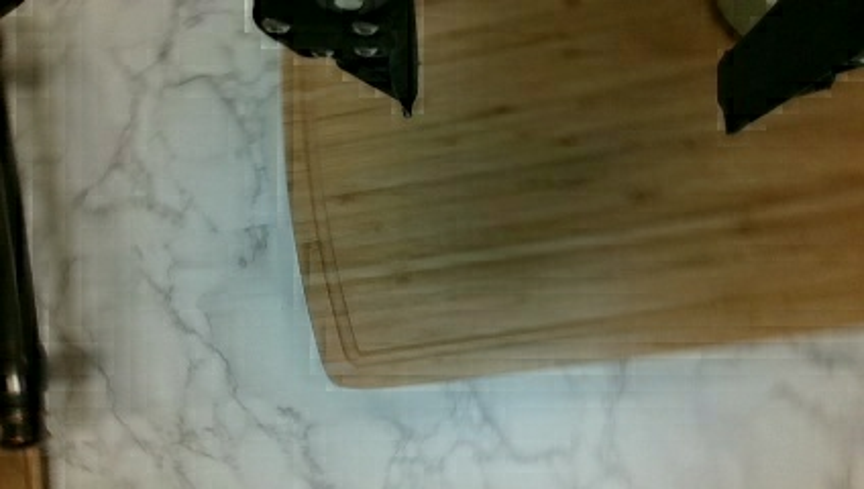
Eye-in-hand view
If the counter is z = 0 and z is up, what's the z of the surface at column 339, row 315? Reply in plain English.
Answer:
It's 16 mm up.
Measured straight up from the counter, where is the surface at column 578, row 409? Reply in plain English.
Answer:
It's 0 mm up.
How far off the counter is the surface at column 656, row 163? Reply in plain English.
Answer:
Its height is 18 mm.
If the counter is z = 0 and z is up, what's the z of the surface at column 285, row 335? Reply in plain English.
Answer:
It's 0 mm up.
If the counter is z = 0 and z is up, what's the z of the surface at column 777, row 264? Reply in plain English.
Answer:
It's 17 mm up.
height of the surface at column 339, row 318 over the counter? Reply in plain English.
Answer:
Its height is 16 mm.
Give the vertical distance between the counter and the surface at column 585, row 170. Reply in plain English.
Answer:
Its height is 17 mm.
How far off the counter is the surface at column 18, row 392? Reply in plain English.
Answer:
It's 92 mm up.
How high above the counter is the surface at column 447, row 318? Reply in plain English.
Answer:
It's 18 mm up.
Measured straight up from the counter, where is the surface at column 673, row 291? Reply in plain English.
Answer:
It's 17 mm up.
